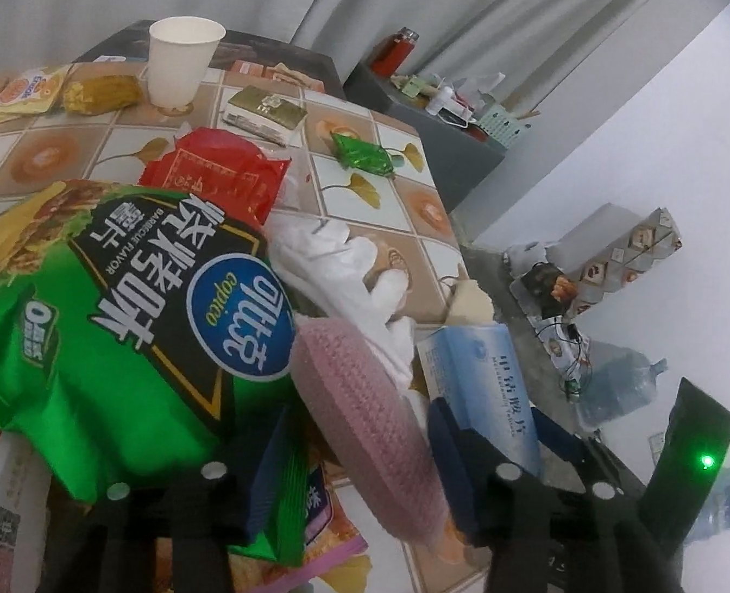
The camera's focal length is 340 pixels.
1. Tell me: the green chip bag at (x=101, y=308) or pixel (x=506, y=341), which is nearer the camera? Tell me briefly.
Should be the green chip bag at (x=101, y=308).
2. How far is pixel (x=294, y=185) from where the picture was taken? Tell me briefly.
Roughly 25.6 centimeters from the viewpoint.
